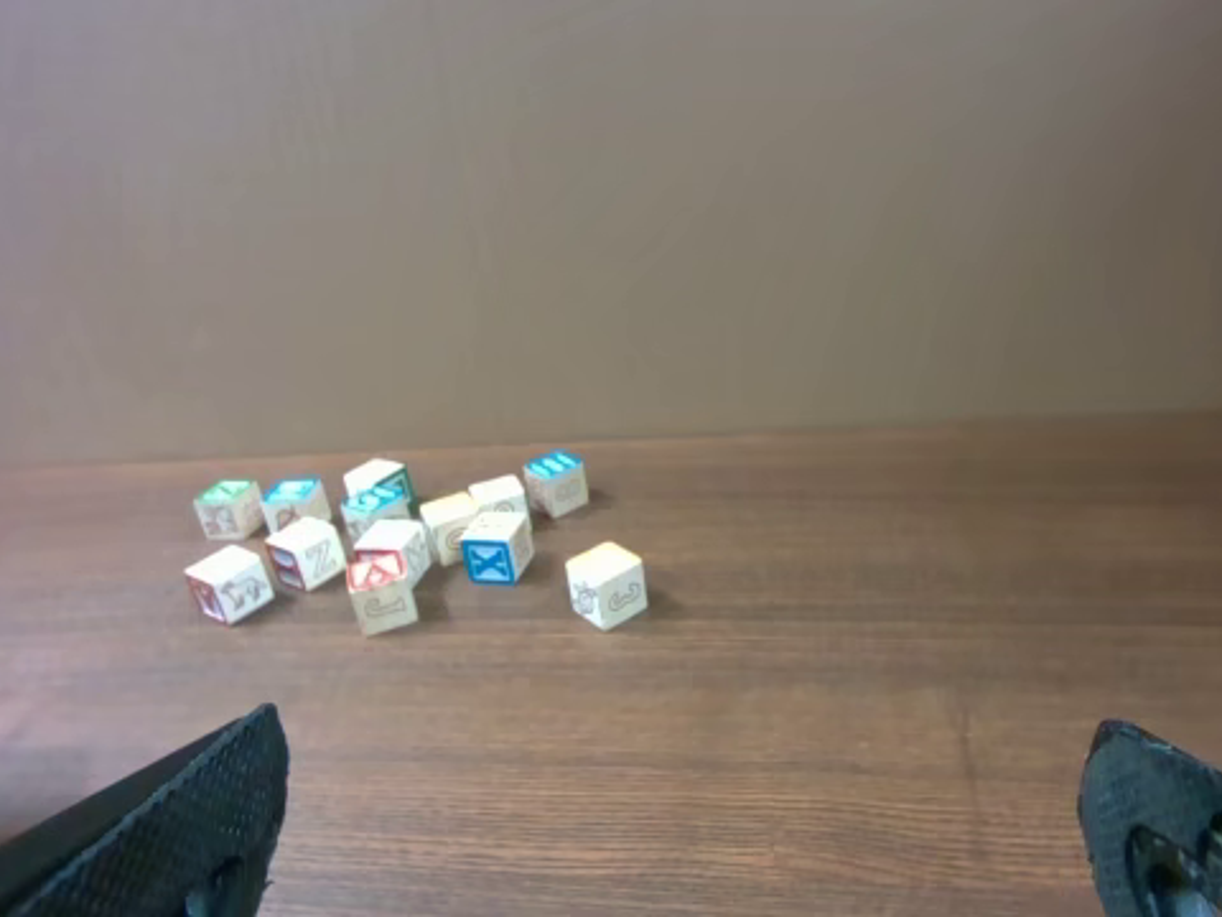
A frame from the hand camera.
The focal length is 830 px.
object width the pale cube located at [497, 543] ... 3.9 cm.
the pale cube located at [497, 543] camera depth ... 45.8 cm.
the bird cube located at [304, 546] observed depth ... 47.3 cm.
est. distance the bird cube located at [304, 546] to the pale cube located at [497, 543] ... 11.6 cm.
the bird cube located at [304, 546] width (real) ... 3.9 cm.
